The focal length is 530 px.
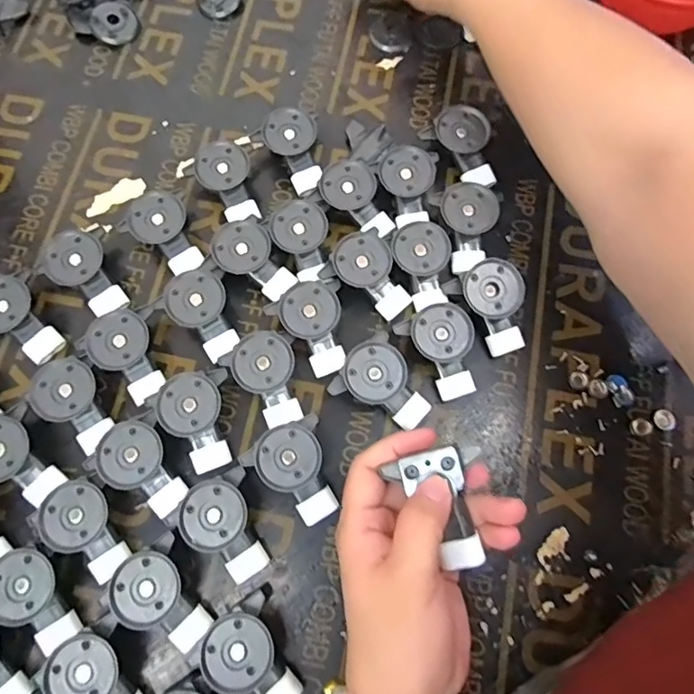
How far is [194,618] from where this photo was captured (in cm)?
33.7

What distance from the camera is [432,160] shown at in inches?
16.48

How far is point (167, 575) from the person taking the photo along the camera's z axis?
0.332 metres

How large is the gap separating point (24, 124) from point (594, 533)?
55.9 cm

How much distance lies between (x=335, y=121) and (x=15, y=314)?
0.977ft

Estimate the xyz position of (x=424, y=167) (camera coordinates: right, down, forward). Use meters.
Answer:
(0.060, -0.140, 0.415)

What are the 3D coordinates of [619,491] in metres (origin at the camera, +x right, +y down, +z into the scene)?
(0.190, 0.101, 0.370)

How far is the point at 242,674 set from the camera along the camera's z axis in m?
0.317

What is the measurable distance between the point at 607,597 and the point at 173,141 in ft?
1.576

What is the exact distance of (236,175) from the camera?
41.9 centimetres

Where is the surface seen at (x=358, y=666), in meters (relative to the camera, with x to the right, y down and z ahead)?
(0.006, 0.158, 0.263)

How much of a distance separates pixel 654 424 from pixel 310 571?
0.868 ft

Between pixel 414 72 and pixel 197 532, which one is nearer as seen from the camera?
pixel 197 532

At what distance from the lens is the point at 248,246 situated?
398 millimetres

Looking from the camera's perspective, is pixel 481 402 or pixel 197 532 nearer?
pixel 197 532

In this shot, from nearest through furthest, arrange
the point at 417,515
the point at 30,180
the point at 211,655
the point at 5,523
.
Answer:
the point at 417,515, the point at 211,655, the point at 5,523, the point at 30,180

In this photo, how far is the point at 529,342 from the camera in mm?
402

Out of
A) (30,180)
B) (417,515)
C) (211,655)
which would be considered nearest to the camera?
(417,515)

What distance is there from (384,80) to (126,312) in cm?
29.9

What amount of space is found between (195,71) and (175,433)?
32.7 cm

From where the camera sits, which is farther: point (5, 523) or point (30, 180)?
point (30, 180)

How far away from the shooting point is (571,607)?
1.145ft

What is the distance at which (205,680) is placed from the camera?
315 mm
